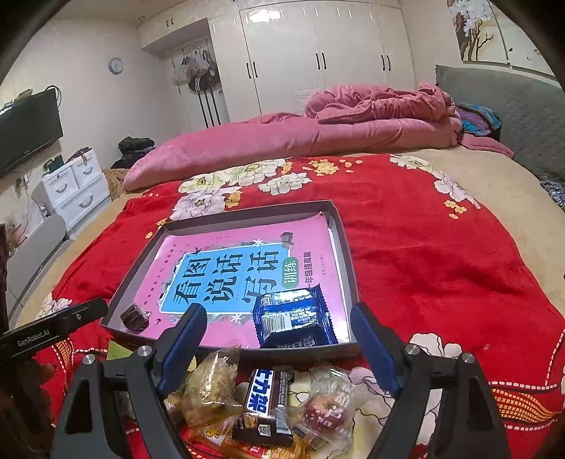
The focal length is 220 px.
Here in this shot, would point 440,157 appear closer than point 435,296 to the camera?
No

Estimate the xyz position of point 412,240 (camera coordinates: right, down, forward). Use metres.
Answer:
(0.172, -0.009, 0.244)

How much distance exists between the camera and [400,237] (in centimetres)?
25.2

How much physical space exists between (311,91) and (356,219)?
2464 millimetres

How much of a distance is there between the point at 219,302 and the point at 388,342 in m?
0.199

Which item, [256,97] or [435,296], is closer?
[435,296]

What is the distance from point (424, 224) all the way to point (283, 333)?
0.250m

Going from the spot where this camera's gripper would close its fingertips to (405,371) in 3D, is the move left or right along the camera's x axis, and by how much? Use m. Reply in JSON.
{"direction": "right", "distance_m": 0.046}

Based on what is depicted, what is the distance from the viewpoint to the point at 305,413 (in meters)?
0.110

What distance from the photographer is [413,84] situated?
1.721 meters

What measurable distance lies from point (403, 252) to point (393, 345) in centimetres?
18.9

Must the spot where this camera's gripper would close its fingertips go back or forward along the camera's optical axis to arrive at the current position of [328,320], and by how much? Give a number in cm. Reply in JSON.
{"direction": "forward", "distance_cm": 5.9}

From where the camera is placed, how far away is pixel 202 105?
8.577ft

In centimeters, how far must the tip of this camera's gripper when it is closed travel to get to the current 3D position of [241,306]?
11.3

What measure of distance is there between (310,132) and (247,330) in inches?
23.62

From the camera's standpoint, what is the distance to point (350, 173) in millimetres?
429

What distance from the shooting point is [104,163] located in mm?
1475

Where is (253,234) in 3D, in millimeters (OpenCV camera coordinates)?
(-41, -19, 329)

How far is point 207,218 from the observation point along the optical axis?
0.354 meters

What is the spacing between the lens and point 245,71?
6.144 ft

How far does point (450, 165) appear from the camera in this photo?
1.586ft

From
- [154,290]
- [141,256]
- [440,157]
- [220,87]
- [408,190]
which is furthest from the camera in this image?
[220,87]

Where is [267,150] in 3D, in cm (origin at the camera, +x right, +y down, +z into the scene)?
(-3.6, -28.8, 59.8)

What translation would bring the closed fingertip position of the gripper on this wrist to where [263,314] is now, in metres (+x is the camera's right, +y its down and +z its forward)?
(-0.016, 0.023, 0.060)

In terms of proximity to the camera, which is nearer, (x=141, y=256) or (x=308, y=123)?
(x=141, y=256)

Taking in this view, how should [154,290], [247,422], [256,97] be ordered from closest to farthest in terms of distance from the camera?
1. [247,422]
2. [154,290]
3. [256,97]

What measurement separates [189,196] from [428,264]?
1.574ft
